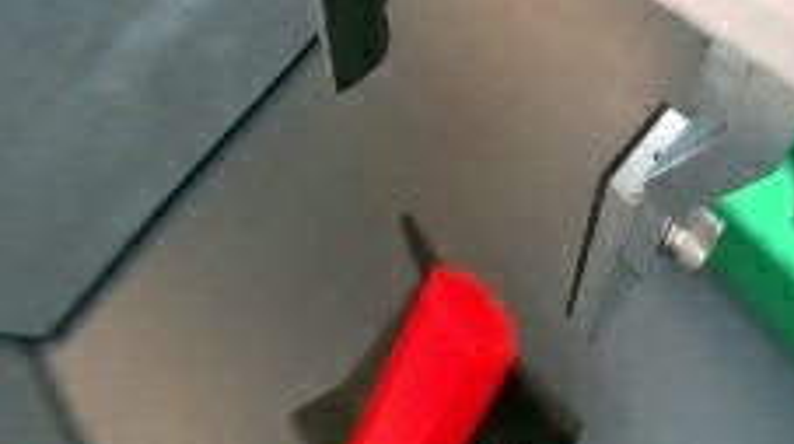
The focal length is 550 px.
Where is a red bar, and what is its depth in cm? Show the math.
Location: (456, 347)
Opposite edges: (380, 388), (471, 434)
Span in the image = sqrt((471 - 380)^2 + (434 - 388)^2) = 102 px
True span: about 4.6 cm
Distance = focal length * true span / span in the image = 550 * 4.6 / 102 = 24.8 cm
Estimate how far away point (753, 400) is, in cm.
30.7
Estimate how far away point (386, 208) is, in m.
0.371
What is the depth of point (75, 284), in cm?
37.9
